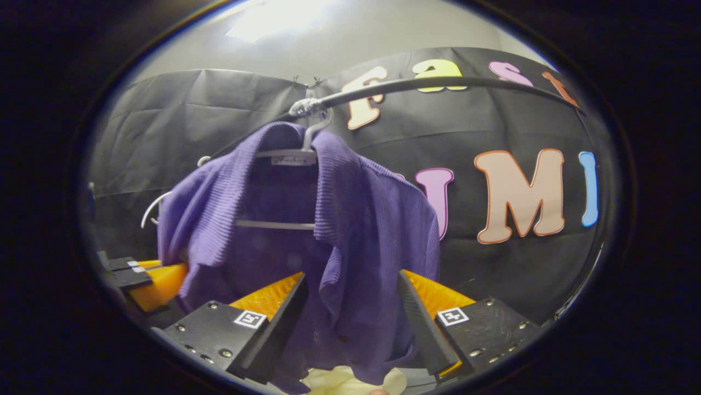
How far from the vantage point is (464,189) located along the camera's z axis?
1.509ft

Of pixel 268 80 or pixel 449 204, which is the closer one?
pixel 449 204

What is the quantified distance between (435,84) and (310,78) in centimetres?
117.6

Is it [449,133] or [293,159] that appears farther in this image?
[449,133]

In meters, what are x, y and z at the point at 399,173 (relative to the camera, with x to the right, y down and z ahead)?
(0.171, -0.115, 0.601)

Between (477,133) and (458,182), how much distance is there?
0.681 feet

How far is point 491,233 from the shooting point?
404 millimetres

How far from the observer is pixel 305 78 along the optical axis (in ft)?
2.89

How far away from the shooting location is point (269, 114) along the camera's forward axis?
0.68m

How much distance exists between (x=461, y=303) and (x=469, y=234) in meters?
0.49

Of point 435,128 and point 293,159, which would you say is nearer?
point 293,159

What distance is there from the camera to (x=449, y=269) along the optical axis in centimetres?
47.8

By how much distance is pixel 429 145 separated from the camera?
20.63 inches

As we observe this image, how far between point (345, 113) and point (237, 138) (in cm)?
51.9

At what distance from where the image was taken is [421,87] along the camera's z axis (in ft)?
0.52

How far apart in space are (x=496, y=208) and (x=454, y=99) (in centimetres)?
45.8

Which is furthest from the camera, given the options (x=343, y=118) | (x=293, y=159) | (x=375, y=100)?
(x=343, y=118)

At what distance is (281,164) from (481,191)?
535 mm

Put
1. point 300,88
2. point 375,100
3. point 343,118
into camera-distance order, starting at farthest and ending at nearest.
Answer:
point 300,88 > point 343,118 > point 375,100

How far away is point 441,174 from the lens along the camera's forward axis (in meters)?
0.50

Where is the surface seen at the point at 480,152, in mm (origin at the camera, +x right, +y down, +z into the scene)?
(402, -174, 414)

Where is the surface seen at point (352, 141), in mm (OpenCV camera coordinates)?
(4, -301, 726)

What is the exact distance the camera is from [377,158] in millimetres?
654
